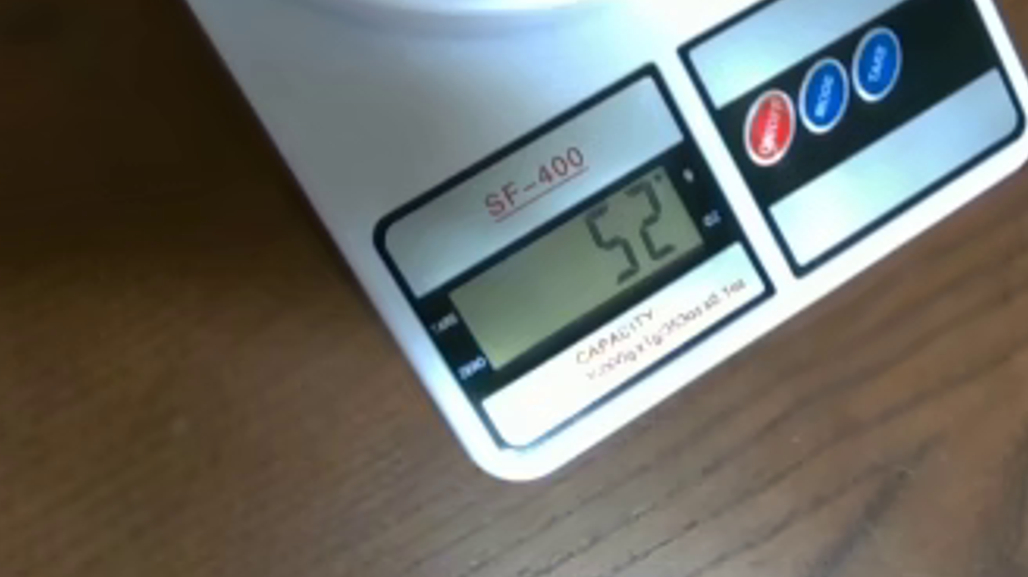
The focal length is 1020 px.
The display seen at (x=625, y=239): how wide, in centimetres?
2 centimeters.
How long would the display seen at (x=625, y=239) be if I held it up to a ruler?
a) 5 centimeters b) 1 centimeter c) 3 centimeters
a
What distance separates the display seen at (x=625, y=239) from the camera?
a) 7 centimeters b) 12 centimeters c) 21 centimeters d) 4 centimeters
c
